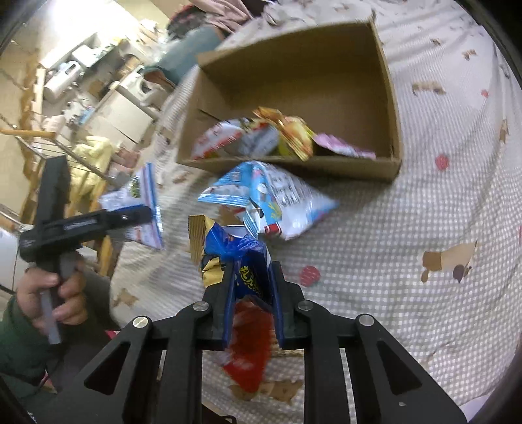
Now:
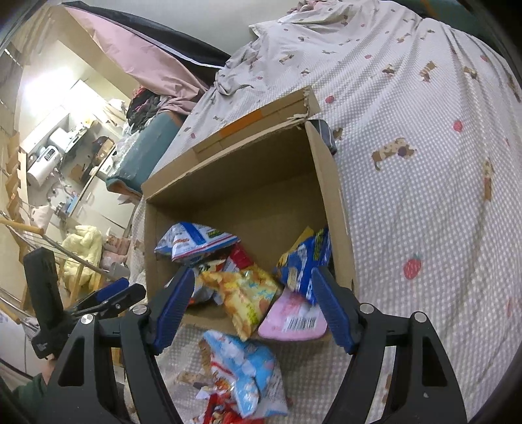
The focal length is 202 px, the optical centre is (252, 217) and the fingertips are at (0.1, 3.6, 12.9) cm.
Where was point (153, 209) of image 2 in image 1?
[204, 75]
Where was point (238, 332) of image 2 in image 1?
[298, 153]
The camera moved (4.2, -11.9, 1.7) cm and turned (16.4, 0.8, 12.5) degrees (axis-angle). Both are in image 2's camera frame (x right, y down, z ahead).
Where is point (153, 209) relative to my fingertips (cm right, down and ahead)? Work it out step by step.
Match in image 1: (204, 75)
Lens distortion: too large to triangulate
Estimated depth ~ 31.3 cm
Right of the camera ~ -16.9 cm
Down from the camera ~ -1.3 cm
Offset = (right, down, depth) - fingertips = (-16.9, -1.3, 31.3) - (0.1, 3.6, 12.9) = (-17.0, -4.9, 18.4) cm
Between the fingers? no
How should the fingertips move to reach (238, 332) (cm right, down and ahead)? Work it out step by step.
Match in image 1: (298, 153)
Lens distortion: too large to triangulate
Estimated depth ~ 16.3 cm
Right of the camera ~ -1.3 cm
Down from the camera ~ 10.6 cm
Offset = (right, down, depth) - fingertips = (-1.3, 10.6, 16.3) - (0.1, 3.6, 12.9) = (-1.4, 7.0, 3.4) cm
Between the fingers? no
